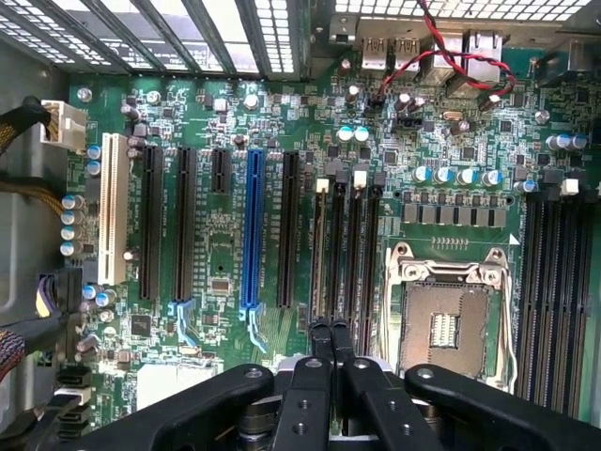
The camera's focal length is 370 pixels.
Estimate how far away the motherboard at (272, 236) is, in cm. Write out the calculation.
Physical span ~ 29.4 cm
Opposite edges: (64, 251), (564, 216)
Span in the image = sqrt((564 - 64)**2 + (251 - 216)**2) = 501 px
Distance from the camera = focal length * physical span / span in the image = 370 * 29.4 / 501 = 21.7 cm
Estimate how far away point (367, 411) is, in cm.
8.5
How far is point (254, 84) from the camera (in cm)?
21.7
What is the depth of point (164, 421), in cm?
7.9
